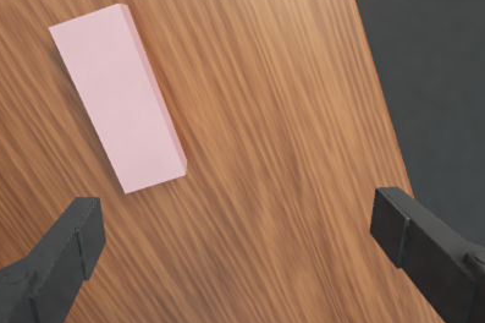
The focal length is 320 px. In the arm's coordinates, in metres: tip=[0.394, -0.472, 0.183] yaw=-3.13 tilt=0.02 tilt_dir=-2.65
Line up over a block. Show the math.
Block: pixel (121, 96)
Going straight down, the gripper lands at: (221, 120)
Gap right in the picture ≈ -0.066 m
Gap up in the picture ≈ 0.026 m
Picture right, in the arm's axes = (cos(yaw), sin(yaw)) = (cos(-3.13), sin(-3.13)) = (-1.000, -0.012)
Picture up, in the arm's axes = (-sin(yaw), cos(yaw)) = (0.012, -1.000)
Move = gap right × picture right + gap up × picture up = -0.066 × (-1.000, -0.012) + 0.026 × (0.012, -1.000) = (0.066, -0.025) m
Goal = tip + move = (0.394, -0.472) + (0.066, -0.025) = (0.460, -0.497) m
Distance to move = √(0.066² + (-0.025)²) = 0.071 m
Lined up before moving (within 0.02 m)? 0.071 ≥ 0.02, so no
